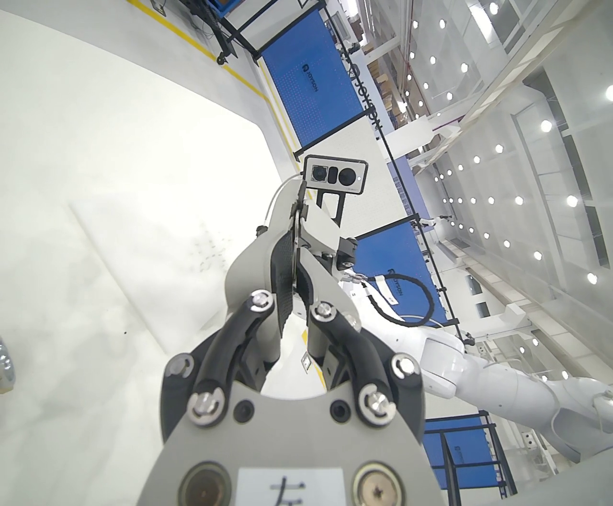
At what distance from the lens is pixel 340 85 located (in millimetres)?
2671

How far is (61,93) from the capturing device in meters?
0.23

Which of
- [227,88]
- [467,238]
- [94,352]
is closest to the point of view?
[94,352]

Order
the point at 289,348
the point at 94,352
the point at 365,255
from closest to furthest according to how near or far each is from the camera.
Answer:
the point at 94,352
the point at 289,348
the point at 365,255

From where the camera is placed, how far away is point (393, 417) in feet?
0.20

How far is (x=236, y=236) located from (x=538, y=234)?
21.373ft

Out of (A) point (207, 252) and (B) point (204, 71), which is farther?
(B) point (204, 71)

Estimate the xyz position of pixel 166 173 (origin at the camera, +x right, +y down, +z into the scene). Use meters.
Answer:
(-0.198, -0.121, 0.341)

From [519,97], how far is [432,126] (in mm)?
1612

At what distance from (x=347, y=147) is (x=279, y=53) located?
4.879 feet

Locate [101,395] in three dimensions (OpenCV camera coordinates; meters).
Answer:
(-0.184, 0.134, 0.201)

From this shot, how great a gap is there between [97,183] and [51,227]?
0.07 m

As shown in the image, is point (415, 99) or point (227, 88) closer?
point (227, 88)

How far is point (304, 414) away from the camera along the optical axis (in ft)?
0.20

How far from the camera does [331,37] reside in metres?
2.56

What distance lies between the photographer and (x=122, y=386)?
0.718 feet

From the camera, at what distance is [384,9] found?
546.3 cm

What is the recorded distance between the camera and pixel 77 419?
0.18 meters

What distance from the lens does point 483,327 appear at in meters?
5.09

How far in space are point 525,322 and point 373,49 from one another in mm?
7786

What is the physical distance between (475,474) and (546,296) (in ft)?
15.04

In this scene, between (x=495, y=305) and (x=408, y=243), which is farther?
(x=495, y=305)

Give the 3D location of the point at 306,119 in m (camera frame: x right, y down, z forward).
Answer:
(0.125, -1.731, 2.919)
